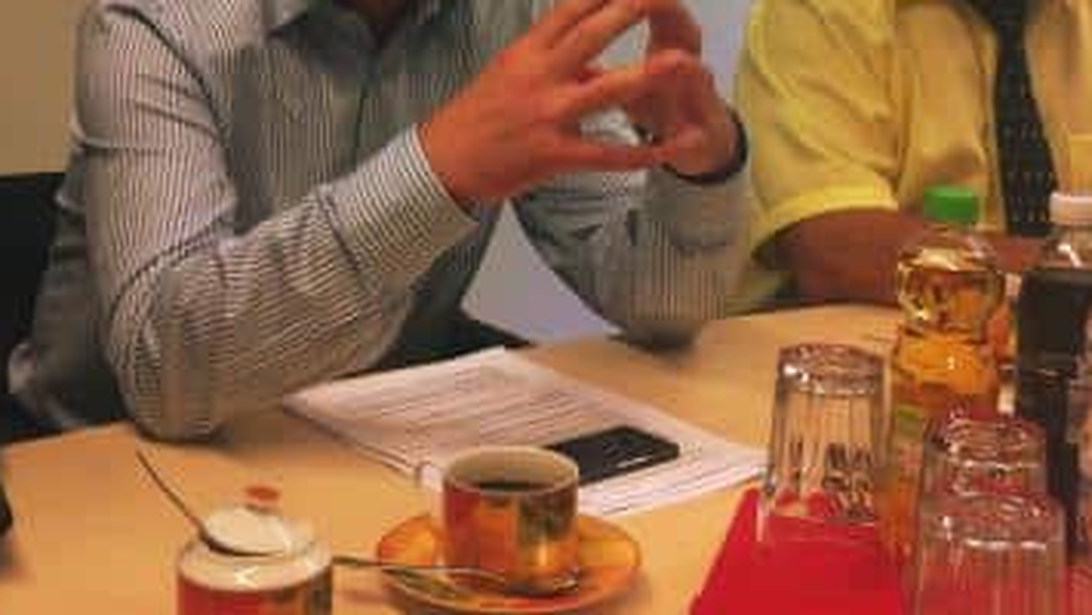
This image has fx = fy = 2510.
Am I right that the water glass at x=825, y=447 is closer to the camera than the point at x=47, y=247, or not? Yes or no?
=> yes
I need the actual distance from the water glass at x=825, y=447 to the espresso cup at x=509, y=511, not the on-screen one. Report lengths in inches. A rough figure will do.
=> It's about 8 inches.
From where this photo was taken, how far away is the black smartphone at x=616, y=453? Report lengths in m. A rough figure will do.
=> 1.60 metres.
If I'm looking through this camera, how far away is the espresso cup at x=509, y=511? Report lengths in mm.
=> 1380 millimetres or so.
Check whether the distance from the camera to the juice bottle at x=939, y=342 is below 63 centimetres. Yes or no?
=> no
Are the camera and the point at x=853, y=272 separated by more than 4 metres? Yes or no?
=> no
